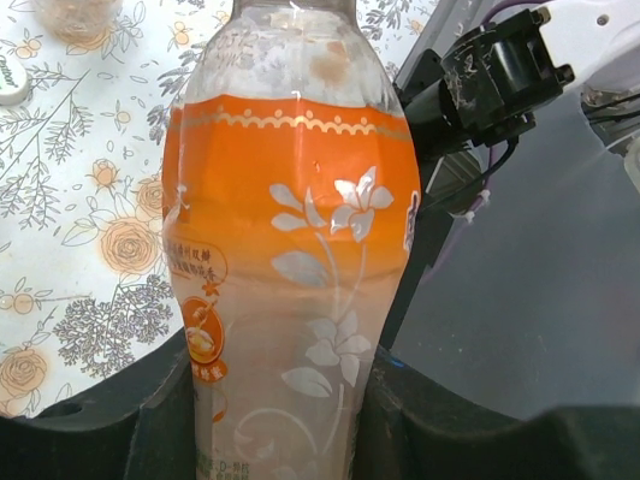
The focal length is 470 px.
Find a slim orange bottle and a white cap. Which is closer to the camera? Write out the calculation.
Slim orange bottle: at (290, 225), depth ≈ 7.9 cm
White cap: at (1, 78), depth ≈ 30.4 cm
Depths: 7.9 < 30.4
Answer: slim orange bottle
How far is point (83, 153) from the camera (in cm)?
33.1
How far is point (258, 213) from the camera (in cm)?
7.9
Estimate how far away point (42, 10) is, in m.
0.311
